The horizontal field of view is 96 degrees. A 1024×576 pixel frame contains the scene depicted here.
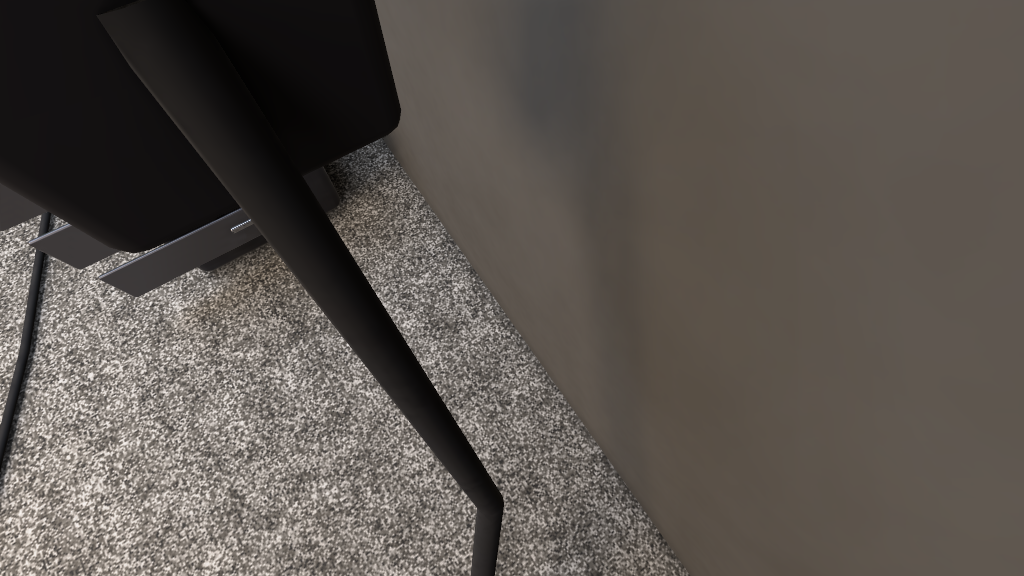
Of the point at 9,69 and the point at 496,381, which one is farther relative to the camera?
the point at 496,381

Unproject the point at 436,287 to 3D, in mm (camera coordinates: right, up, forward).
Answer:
(-227, 2, 1390)

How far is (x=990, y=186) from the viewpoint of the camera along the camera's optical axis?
230 mm

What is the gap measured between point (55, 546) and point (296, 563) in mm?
572

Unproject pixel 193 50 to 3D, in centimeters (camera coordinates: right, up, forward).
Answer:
(-14.6, 10.9, 21.2)

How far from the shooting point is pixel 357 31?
269 mm

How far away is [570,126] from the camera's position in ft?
1.736

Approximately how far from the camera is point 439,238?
4.761ft

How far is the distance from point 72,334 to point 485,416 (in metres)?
1.174

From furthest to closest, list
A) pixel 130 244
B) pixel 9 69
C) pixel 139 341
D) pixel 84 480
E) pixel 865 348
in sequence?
pixel 139 341 > pixel 84 480 > pixel 865 348 > pixel 130 244 > pixel 9 69

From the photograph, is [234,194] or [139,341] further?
[139,341]

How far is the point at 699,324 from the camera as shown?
51.8cm

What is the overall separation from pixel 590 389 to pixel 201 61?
3.057 feet

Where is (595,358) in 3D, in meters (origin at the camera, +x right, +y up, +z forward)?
(0.160, -0.135, 0.886)

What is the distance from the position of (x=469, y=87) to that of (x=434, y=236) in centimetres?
77.2

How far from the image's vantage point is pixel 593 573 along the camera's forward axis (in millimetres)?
1134

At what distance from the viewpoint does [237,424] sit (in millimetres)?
1222

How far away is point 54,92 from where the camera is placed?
0.208m

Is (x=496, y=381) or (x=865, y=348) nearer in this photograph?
(x=865, y=348)

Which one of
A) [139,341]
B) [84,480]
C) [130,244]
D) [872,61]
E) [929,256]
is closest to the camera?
[872,61]

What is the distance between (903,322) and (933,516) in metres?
0.193

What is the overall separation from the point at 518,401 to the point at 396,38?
0.915 meters

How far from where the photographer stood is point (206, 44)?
217mm
